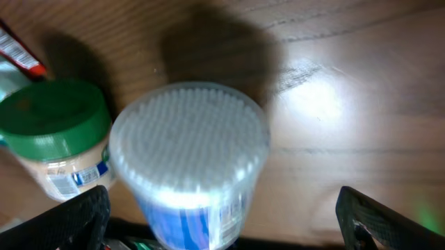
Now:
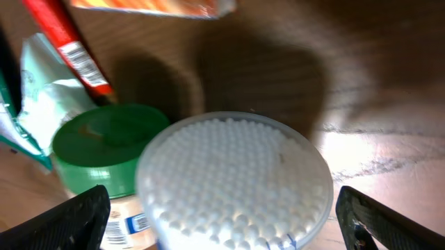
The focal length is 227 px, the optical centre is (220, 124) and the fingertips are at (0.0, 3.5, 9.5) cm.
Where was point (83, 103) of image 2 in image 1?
[21, 84]
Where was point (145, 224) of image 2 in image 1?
[91, 176]
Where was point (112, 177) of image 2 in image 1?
[56, 142]
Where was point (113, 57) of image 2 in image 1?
[37, 38]
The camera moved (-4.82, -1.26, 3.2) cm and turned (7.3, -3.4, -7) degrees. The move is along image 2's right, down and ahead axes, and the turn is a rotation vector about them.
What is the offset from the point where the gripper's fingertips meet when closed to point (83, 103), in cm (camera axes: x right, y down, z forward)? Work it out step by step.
In image 1: (21, 84)
Lens distortion: small
Without the rotation = (21, 84) rotated by (-7.3, 3.4, 7) degrees = (51, 93)
Shift in x = 51 - 83 = -32 px
Pixels from centre = 51 - 220 = -169 px
Depth = (focal length * move right - pixels from centre * move ahead) / shift = (227 * (-4.82) - (-169) * 3.2) / (-32) = (-1094.14 - (-540.8)) / (-32) = -553.34 / (-32) = 17.3 cm
Right of the camera = (x - centre x) * depth / focal length = (83 - 220) * 17.3 / 227 = -10.4 cm
Down from the camera = (y - centre y) * depth / focal length = (103 - 124) * 17.3 / 227 = -1.6 cm
Offset = (right, down, depth) - fingertips = (-10.4, -1.6, 17.3) - (0.0, 3.5, 9.5) = (-10.4, -5.1, 7.8) cm
Would closing now pinch that exact spot? no
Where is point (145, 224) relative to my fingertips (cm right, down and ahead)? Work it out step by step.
In image 1: (91, 176)
Lens distortion: small
Without the rotation = (91, 176) rotated by (-7.3, 3.4, 7) degrees = (97, 190)
Shift in x = 97 - 145 = -48 px
Pixels from centre = 97 - 220 = -123 px
Depth = (focal length * move right - pixels from centre * move ahead) / shift = (227 * (-4.82) - (-123) * 3.2) / (-48) = (-1094.14 - (-393.6)) / (-48) = -700.54 / (-48) = 14.6 cm
Right of the camera = (x - centre x) * depth / focal length = (145 - 220) * 14.6 / 227 = -4.8 cm
Down from the camera = (y - centre y) * depth / focal length = (224 - 124) * 14.6 / 227 = 6.4 cm
Offset = (right, down, depth) - fingertips = (-4.8, 6.4, 14.6) - (0.0, 3.5, 9.5) = (-4.8, 2.9, 5.1) cm
Would closing now pinch that exact spot? no
